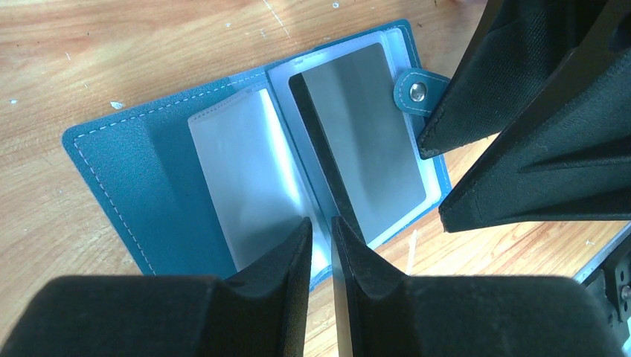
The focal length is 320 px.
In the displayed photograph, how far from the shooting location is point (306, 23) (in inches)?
5.70

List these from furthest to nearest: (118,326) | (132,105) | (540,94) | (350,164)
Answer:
(350,164) > (132,105) > (540,94) > (118,326)

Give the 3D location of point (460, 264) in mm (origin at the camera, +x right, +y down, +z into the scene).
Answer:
(90, 53, 207)

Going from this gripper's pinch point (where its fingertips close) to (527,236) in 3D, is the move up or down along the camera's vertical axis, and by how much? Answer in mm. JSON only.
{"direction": "down", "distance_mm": 22}

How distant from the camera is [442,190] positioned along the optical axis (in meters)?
0.19

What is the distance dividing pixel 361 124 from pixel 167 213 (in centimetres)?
9.1

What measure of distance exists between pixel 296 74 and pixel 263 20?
29 mm

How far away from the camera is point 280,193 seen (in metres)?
0.14

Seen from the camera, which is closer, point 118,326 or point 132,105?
point 118,326

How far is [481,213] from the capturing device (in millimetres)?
119

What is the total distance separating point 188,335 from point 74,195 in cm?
11.2

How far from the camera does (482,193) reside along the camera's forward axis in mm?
113

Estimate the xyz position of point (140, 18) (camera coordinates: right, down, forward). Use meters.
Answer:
(-0.066, -0.060, 0.116)

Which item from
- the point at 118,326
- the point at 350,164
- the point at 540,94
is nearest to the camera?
the point at 118,326

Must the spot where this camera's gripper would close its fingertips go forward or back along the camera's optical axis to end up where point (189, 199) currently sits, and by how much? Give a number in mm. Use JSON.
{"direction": "back", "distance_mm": 21}

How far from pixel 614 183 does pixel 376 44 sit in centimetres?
10.5

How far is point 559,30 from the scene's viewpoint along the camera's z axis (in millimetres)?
130

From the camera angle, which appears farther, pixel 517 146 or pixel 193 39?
pixel 193 39

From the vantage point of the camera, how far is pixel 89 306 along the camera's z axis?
3.2cm

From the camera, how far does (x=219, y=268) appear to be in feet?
0.45

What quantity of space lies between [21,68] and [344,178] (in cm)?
12.1

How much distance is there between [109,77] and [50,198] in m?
0.05

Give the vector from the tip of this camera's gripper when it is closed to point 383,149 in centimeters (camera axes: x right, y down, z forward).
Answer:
(3.1, -3.4, 0.7)

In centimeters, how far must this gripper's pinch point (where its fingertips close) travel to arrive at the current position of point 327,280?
3.5

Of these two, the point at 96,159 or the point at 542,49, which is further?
the point at 542,49

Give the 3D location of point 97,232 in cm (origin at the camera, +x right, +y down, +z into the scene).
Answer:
(-8.2, 1.9, 11.7)

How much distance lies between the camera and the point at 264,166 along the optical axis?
0.14 m
